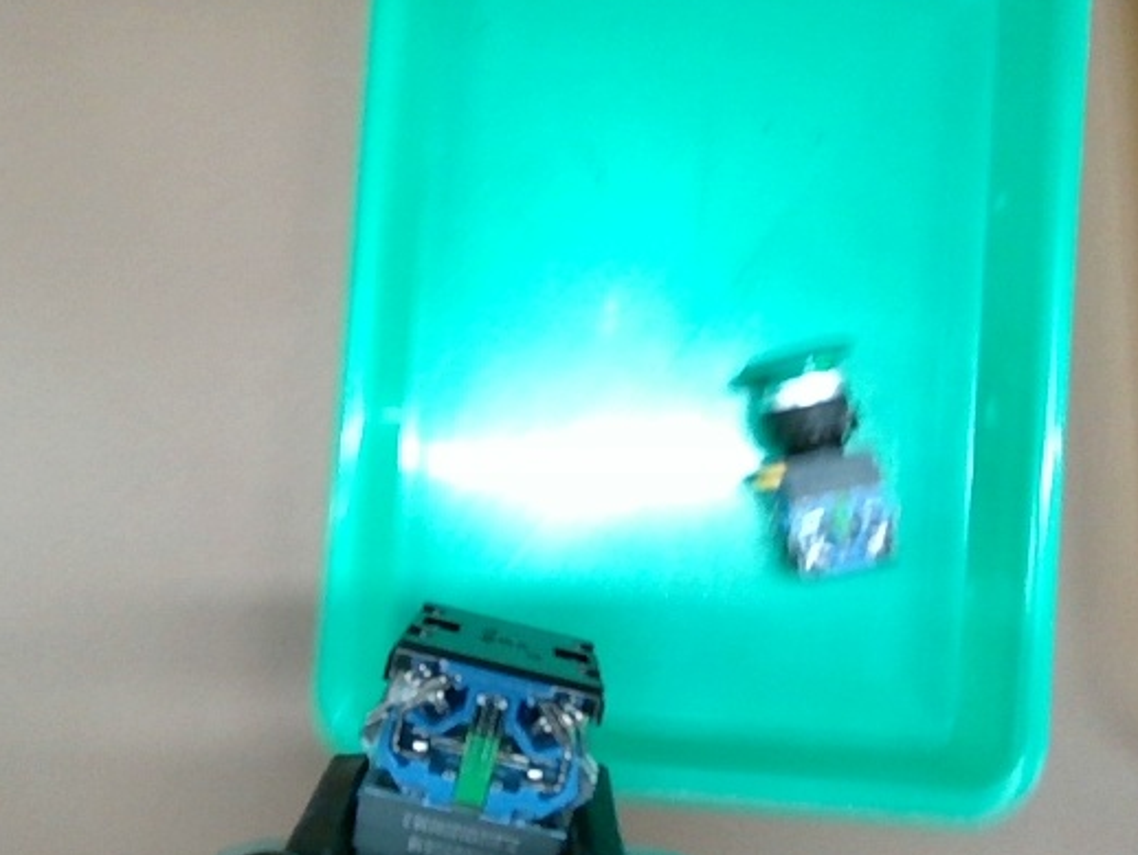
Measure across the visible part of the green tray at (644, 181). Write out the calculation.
Physical size ≈ 25.1 cm
Edges: (345, 358), (1064, 398)
Apparent size = sqrt((1064 - 345)^2 + (398 - 358)^2) = 720 px
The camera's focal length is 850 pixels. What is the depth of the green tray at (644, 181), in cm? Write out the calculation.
Depth = focal length * physical size / apparent size = 850 * 25.1 / 720 = 29.6 cm
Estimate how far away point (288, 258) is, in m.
0.325
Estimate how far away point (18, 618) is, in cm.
32.4
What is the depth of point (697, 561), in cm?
31.6
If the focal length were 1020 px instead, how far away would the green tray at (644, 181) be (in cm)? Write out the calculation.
Depth = focal length * physical size / apparent size = 1020 * 25.1 / 720 = 35.6 cm
